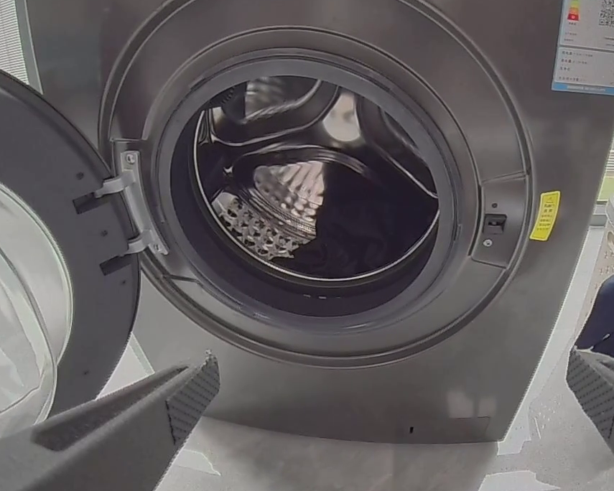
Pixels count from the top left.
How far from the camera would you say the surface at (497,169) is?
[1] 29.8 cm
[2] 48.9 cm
[1]
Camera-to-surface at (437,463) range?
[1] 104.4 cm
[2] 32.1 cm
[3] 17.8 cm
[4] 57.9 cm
[4]
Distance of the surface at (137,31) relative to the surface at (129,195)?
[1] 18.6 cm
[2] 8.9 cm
[1]
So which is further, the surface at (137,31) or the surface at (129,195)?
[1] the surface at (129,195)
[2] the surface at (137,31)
[1]
